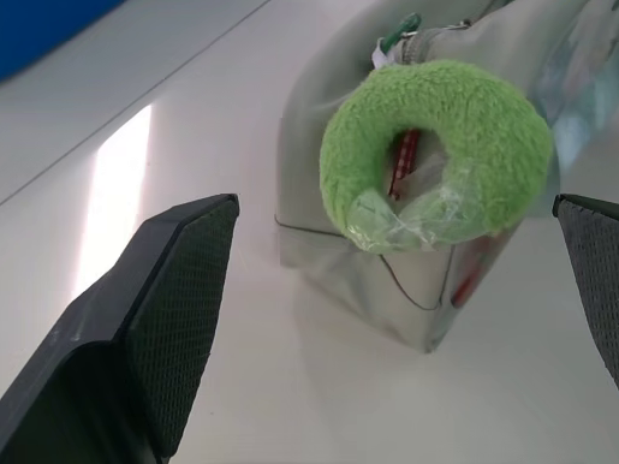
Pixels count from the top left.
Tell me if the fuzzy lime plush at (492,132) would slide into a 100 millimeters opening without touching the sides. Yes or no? Yes.
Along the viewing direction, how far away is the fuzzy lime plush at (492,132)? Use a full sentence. The range from the camera to the fuzzy lime plush at (492,132) is 12.3 centimeters.
